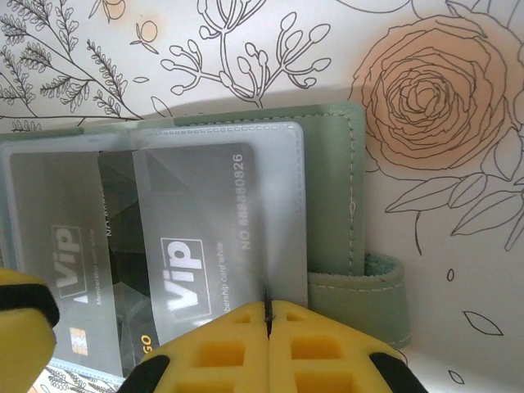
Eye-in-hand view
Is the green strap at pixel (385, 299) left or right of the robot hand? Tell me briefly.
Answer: From what I can see, right.
